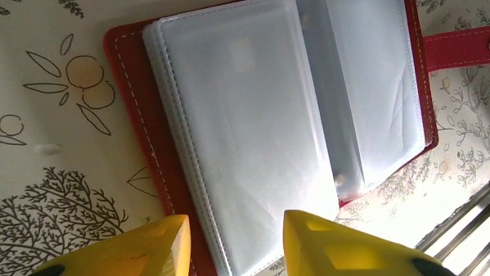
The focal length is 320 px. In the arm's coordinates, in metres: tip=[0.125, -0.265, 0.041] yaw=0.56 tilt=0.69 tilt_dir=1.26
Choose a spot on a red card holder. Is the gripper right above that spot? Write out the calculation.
Red card holder: pixel (125, 51)
Spot straight below the gripper: (215, 214)
Gap right in the image ≈ -0.026 m
Gap up in the image ≈ 0.053 m
Image right, in the arm's axes = (cos(yaw), sin(yaw)) = (cos(0.56), sin(0.56)) = (0.847, 0.531)
Image up, in the arm's axes = (-sin(yaw), cos(yaw)) = (-0.531, 0.847)
Move = gap right × image right + gap up × image up = -0.026 × (0.847, 0.531) + 0.053 × (-0.531, 0.847) = (-0.050, 0.031) m
New position = tip + move = (0.125, -0.265) + (-0.050, 0.031) = (0.075, -0.234) m
Distance to move = √((-0.050)² + 0.031²) = 0.059 m
Lined up (within 0.02 m)? 0.059 ≥ 0.02, so no
